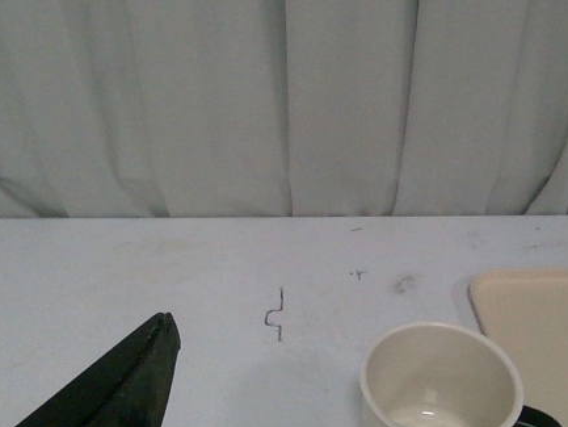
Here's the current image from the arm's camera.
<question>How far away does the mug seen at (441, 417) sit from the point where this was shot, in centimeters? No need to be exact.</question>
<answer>38</answer>
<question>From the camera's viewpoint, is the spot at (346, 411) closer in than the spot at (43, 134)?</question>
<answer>Yes</answer>
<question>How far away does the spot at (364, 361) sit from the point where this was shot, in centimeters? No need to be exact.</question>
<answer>32</answer>
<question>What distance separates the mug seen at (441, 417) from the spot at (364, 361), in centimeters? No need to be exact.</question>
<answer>11</answer>
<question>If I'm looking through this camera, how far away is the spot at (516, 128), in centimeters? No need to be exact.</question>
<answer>53</answer>
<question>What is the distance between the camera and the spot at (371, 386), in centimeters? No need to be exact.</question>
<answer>33</answer>
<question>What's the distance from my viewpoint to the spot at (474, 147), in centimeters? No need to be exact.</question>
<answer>54</answer>
